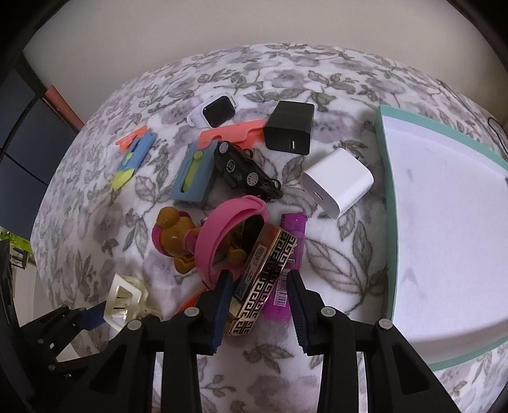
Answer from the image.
the gold patterned box - width = 0.021 m
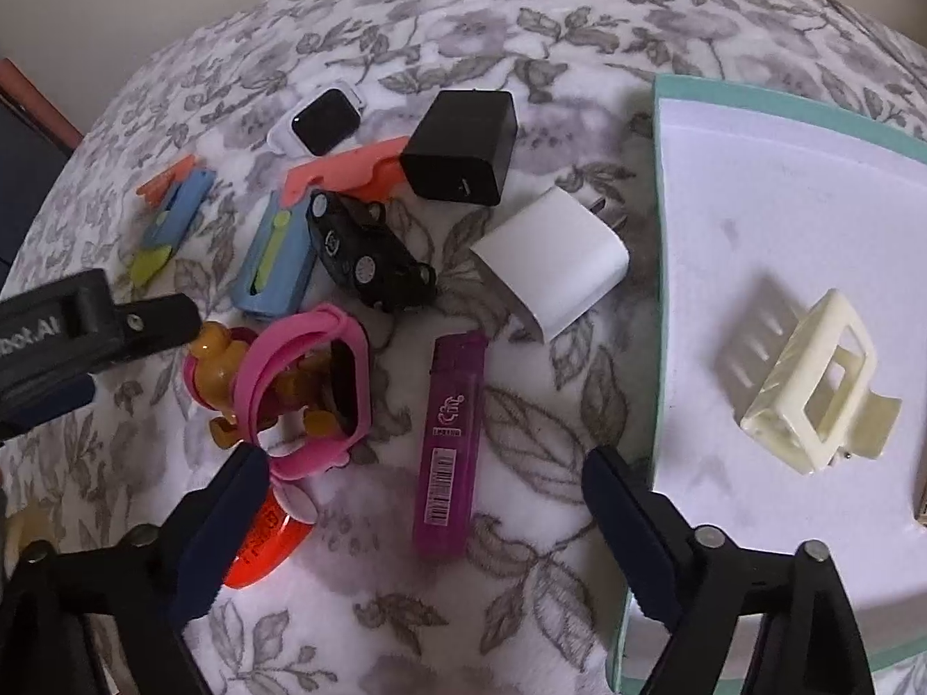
the purple lighter - width = 0.020 m
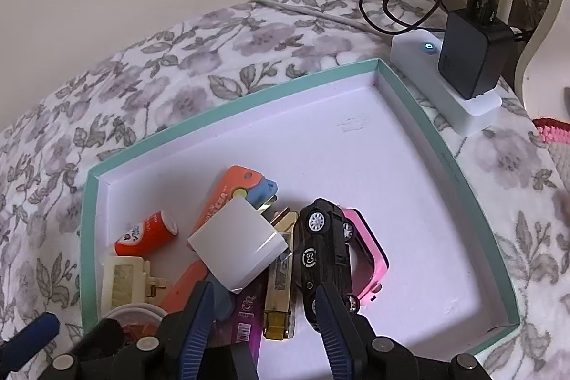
the white charger - width = 0.041 m
